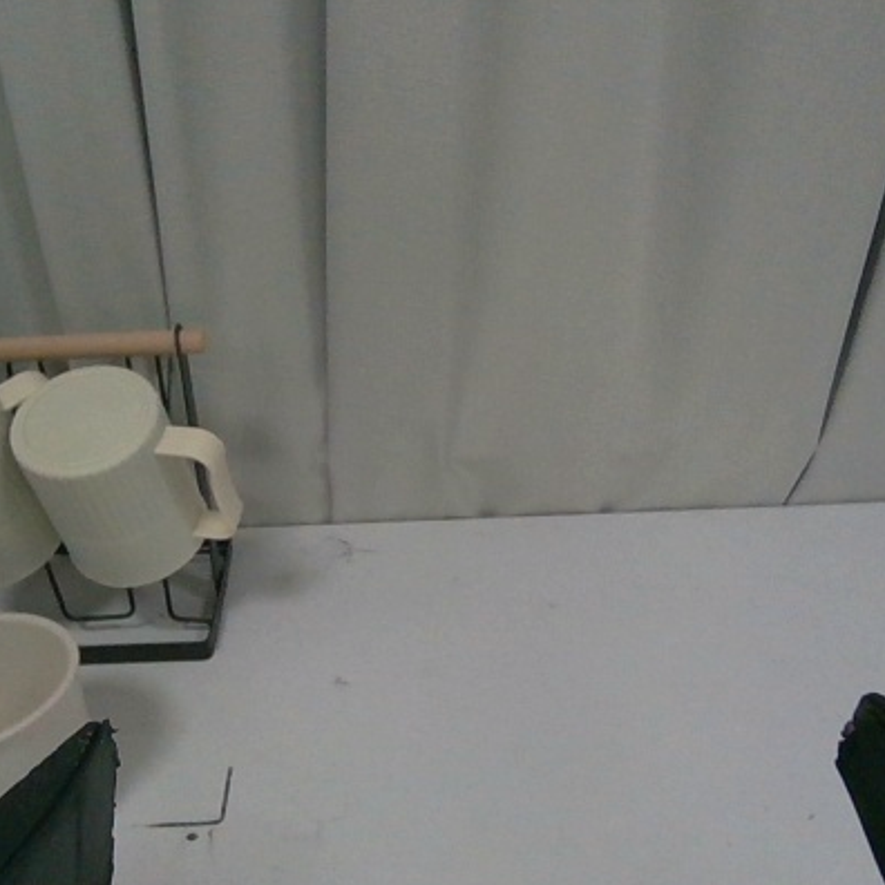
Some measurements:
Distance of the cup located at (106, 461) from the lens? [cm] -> 42.1
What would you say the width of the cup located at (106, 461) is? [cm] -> 8.5
